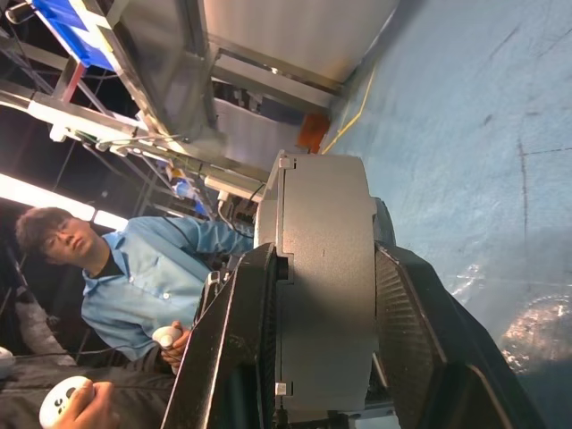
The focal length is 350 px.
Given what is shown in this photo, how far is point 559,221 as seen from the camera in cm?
15.6

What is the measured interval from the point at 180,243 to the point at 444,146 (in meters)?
1.215

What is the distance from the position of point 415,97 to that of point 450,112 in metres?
0.115

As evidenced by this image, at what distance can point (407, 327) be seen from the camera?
7.0cm

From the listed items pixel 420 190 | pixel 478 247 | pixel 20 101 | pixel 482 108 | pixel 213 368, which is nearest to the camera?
pixel 213 368

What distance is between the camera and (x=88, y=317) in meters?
1.280

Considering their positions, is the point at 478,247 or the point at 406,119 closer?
the point at 478,247

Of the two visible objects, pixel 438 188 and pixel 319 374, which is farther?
pixel 438 188

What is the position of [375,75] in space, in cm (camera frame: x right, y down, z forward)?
(17.4, -26.3, 64.9)

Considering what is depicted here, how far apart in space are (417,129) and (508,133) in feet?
0.494

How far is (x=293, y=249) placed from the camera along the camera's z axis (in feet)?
0.301

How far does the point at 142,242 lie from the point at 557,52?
1328 mm

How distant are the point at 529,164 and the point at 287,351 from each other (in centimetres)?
17.1

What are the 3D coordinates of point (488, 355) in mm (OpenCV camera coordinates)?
(36, 24, 61)

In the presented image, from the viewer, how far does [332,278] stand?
8.9 cm

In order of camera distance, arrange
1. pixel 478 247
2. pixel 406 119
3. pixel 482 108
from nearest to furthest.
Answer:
pixel 478 247 < pixel 482 108 < pixel 406 119

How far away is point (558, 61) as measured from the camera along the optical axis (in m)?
0.191

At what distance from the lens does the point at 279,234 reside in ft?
0.310

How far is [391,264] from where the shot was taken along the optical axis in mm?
80

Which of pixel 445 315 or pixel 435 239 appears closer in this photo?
pixel 445 315

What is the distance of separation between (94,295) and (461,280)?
134.2cm

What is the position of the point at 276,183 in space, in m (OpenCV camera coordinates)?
(-0.002, -0.011, 0.115)

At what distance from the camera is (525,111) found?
0.662 ft
